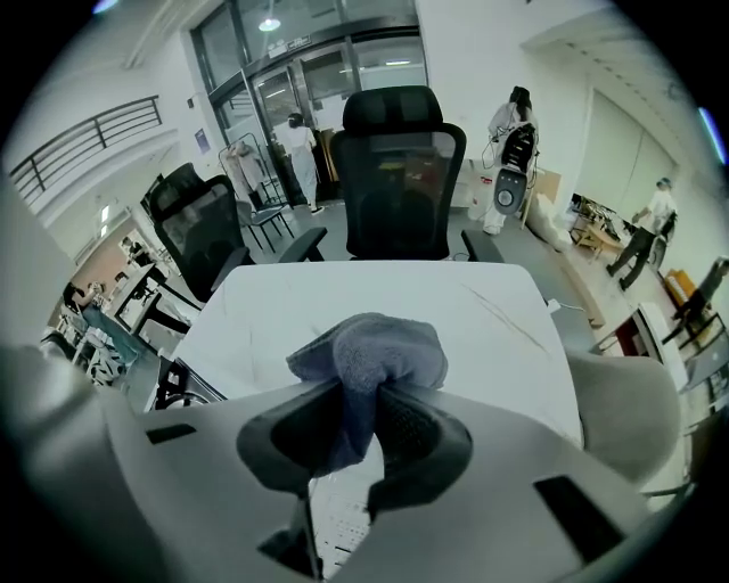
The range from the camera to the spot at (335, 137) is 0.531 m.
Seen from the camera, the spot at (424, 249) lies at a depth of 0.736 m.
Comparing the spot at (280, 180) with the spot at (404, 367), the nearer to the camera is the spot at (404, 367).
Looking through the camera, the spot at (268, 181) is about 2.608 m away.
